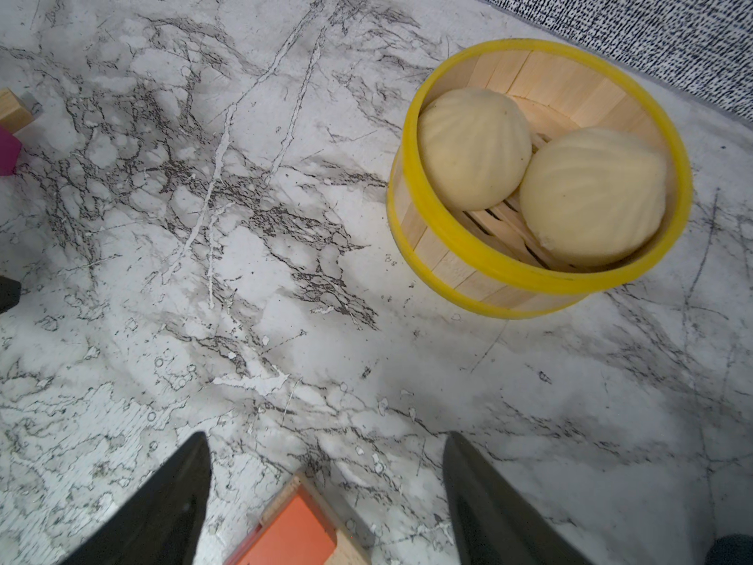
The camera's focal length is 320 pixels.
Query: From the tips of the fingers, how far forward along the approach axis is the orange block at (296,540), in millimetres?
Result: Estimated 21 millimetres.
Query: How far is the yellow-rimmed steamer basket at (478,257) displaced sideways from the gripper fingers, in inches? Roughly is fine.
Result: It comes to 3 inches to the right.
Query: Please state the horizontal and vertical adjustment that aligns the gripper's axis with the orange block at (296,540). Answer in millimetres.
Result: Shift 15 millimetres to the left and 92 millimetres down.
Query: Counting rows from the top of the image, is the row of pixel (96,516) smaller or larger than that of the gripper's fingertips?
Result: The row number is larger for pixel (96,516).
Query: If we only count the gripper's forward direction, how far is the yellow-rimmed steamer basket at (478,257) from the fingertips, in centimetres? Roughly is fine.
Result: Roughly 9 centimetres.
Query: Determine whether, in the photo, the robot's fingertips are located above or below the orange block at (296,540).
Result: In the photo, the robot's fingertips are above the orange block at (296,540).
